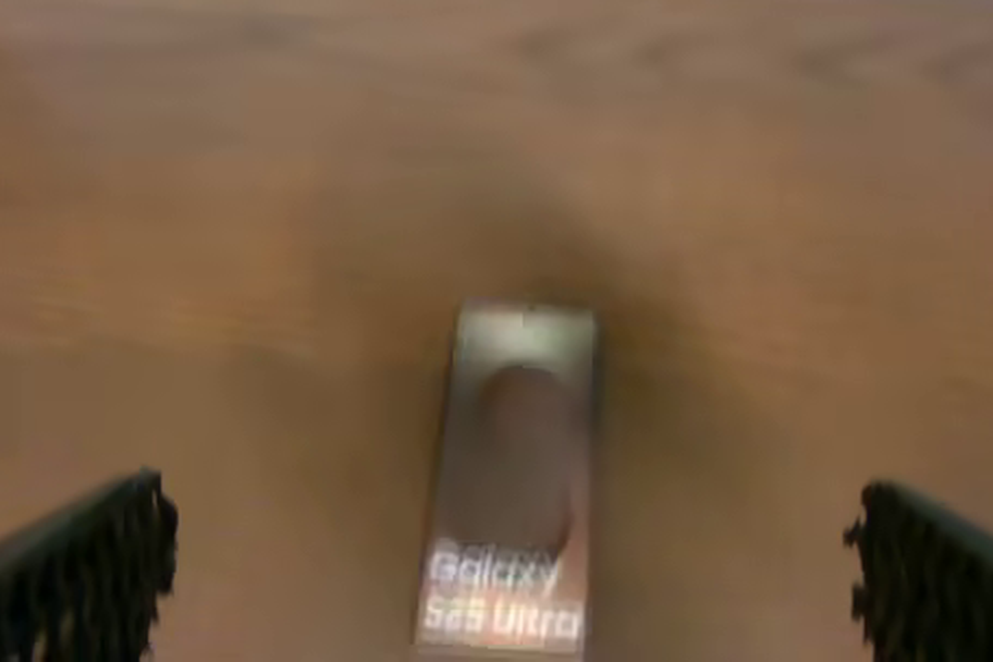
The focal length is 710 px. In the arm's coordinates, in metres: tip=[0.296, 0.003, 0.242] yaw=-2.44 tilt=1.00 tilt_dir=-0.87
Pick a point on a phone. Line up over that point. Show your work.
Phone: pixel (519, 467)
Spot straight below the gripper: (518, 641)
Offset right in the picture ≈ 0.000 m
Offset up in the picture ≈ 0.077 m
Picture right, in the arm's axes = (cos(yaw), sin(yaw)) = (cos(-2.44), sin(-2.44)) = (-0.764, -0.645)
Picture up, in the arm's axes = (-sin(yaw), cos(yaw)) = (0.645, -0.764)
Move = offset right × picture right + offset up × picture up = 0.000 × (-0.764, -0.645) + 0.077 × (0.645, -0.764) = (0.050, -0.059) m
New position = tip + move = (0.296, 0.003) + (0.050, -0.059) = (0.346, -0.056) m
Distance to move = √(0.050² + (-0.059)²) = 0.077 m
Already lined up (within 0.02 m)? 0.077 ≥ 0.02, so no
